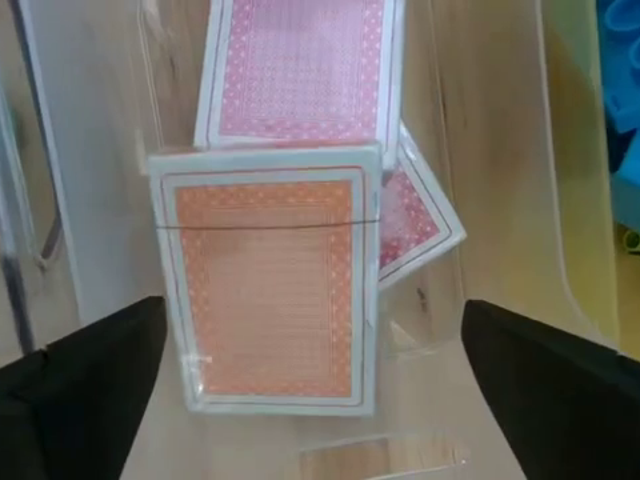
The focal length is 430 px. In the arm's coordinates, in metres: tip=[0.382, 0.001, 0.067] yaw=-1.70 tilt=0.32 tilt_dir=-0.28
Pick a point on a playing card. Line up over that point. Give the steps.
Playing card: pixel (304, 55)
Where the gripper would land: (292, 276)
Gap right in the image ≈ 0.000 m
Gap up in the image ≈ 0.079 m
Image right, in the arm's axes = (cos(yaw), sin(yaw)) = (cos(-1.70), sin(-1.70)) = (-0.129, -0.992)
Image up, in the arm's axes = (-sin(yaw), cos(yaw)) = (0.992, -0.129)
Move = gap right · image right + gap up · image up = 0.000 · (-0.129, -0.992) + 0.079 · (0.992, -0.129) = (0.078, -0.010) m
New position = tip + move = (0.382, 0.001) + (0.078, -0.010) = (0.460, -0.009) m
Length of the move = √(0.078² + (-0.010)²) = 0.079 m
Lined up before the move (within 0.02 m)? 0.079 ≥ 0.02, so no
